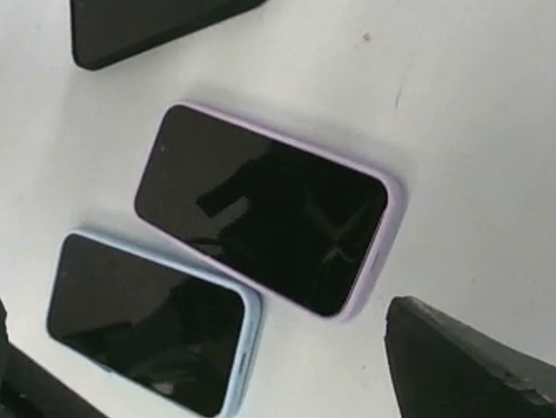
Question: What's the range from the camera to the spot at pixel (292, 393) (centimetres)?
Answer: 31.9 centimetres.

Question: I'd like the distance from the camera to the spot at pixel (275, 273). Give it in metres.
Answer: 0.323 metres.

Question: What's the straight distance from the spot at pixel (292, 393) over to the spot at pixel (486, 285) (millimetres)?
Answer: 106 millimetres.

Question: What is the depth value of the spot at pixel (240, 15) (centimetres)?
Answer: 36.6 centimetres.

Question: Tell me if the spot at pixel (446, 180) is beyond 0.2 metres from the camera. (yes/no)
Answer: Yes.

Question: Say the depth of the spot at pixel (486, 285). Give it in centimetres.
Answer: 28.1 centimetres.

